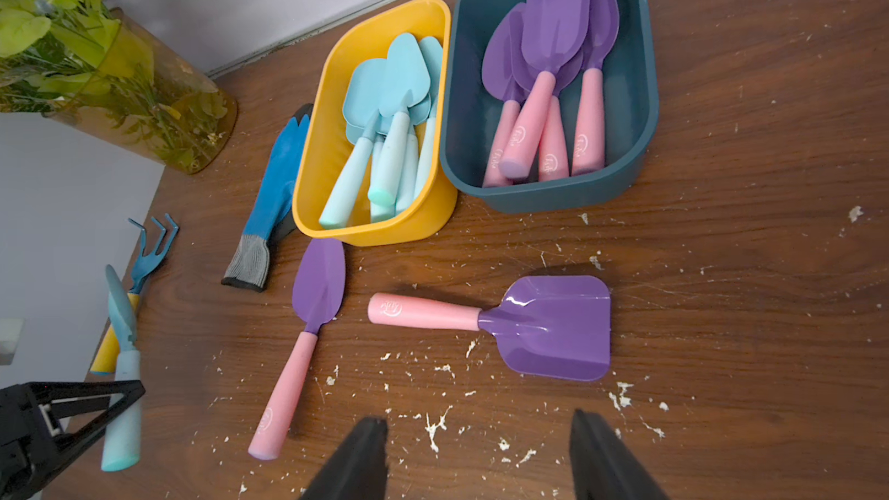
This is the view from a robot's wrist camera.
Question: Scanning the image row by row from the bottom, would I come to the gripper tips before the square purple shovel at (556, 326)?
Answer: yes

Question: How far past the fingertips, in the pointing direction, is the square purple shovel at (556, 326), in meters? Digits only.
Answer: 0.156

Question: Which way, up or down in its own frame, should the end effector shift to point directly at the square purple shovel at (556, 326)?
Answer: down

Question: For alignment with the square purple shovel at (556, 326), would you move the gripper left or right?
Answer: right

